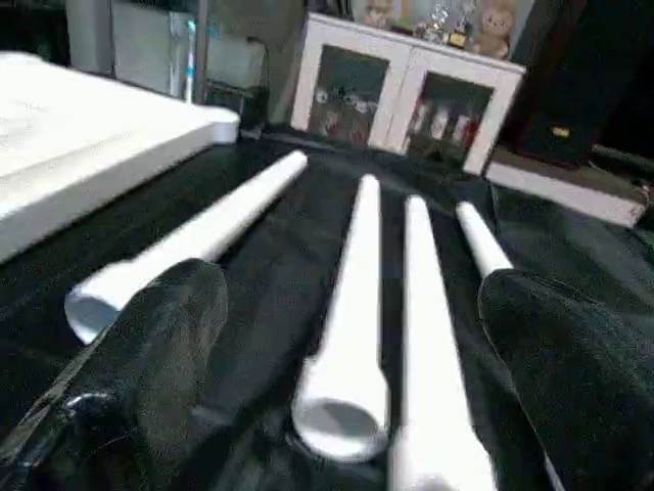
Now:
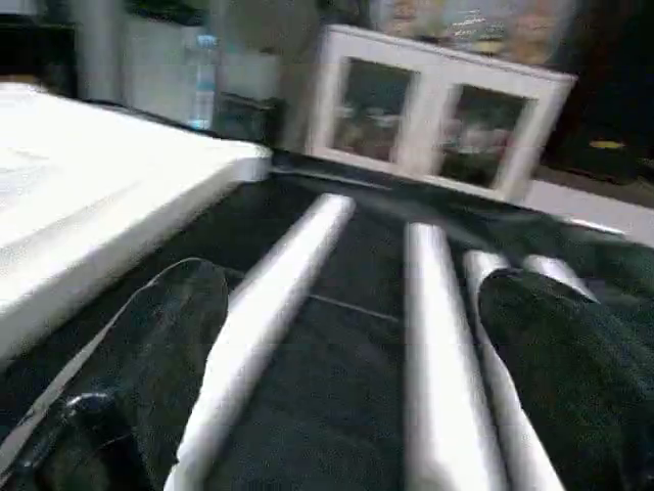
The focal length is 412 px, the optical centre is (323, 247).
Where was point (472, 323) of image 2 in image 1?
[392, 239]
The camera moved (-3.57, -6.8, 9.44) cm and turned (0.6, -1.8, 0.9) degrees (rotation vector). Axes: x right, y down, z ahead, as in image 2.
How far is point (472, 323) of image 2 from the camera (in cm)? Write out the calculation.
In image 1: (392, 239)
Lens distortion: small
With the camera's turn undone = (392, 239) rotated by (-0.6, 1.8, -0.9) degrees = (405, 242)
Parallax in y = 242 - 323 = -81 px
Pixels from centre = 242 - 247 = -5 px
Depth = (focal length × move down - pixels from centre × move ahead) / parallax = (412 × (-6.8) - (-5) × 9.44) / (-81) = (-2801.6 - (-47.2)) / (-81) = -2754.4 / (-81) = 34.0 cm
